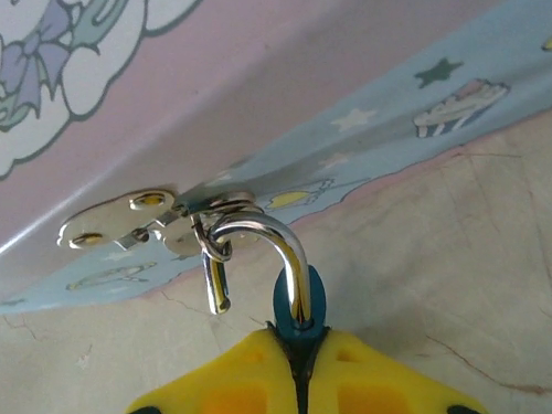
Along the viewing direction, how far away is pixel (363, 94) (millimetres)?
61 mm
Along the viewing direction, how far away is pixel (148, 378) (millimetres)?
155 mm
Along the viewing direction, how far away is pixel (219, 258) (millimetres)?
90 mm
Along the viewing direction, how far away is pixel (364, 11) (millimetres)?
44 mm
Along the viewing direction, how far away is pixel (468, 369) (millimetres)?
96 mm
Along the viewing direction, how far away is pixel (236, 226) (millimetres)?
83 mm
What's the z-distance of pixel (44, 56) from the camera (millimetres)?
68 mm
